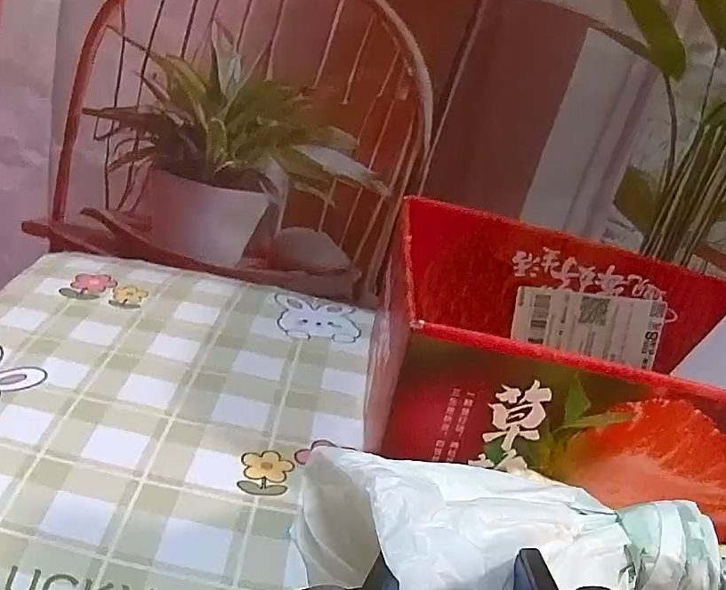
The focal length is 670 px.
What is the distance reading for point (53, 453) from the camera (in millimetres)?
345

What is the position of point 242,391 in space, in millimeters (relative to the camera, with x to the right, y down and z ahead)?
(-82, 64, 442)

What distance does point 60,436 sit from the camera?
35.9 cm

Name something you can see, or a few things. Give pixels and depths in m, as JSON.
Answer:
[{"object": "green checked tablecloth", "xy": [70, 446], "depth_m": 0.354}, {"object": "red strawberry box", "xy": [645, 428], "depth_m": 0.299}]

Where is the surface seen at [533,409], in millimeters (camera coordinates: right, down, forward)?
(79, 53, 299)

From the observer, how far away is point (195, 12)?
2.010 ft

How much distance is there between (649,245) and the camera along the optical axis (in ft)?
2.20

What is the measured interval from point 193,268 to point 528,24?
41.6 cm

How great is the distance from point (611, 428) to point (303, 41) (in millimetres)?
472

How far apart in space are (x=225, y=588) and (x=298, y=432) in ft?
0.45

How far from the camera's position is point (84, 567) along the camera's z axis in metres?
0.28

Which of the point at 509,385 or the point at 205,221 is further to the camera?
the point at 205,221

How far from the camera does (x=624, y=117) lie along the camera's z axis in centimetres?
61.4

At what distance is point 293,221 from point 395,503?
0.55 m

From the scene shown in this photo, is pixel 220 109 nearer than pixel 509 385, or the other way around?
pixel 509 385

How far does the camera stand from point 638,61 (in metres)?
0.58

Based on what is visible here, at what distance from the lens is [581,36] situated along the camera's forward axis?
58.0 cm

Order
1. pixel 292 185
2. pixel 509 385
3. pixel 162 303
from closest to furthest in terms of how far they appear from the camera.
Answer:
pixel 509 385
pixel 162 303
pixel 292 185
